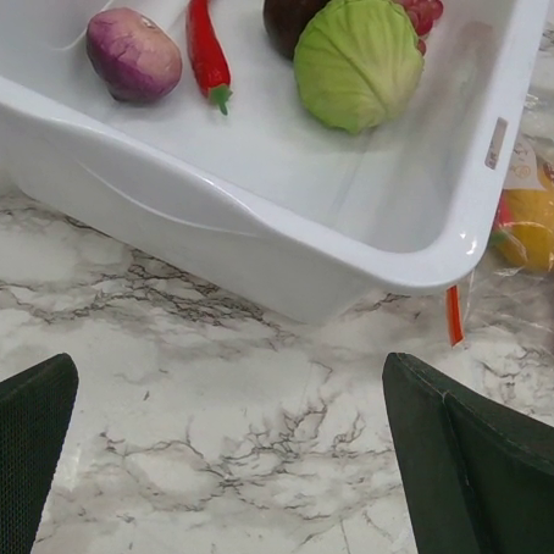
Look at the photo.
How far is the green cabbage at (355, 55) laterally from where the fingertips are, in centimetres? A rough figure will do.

Right 8 cm.

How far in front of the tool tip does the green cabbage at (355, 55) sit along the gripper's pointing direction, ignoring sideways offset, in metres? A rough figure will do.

Roughly 0.30 m.

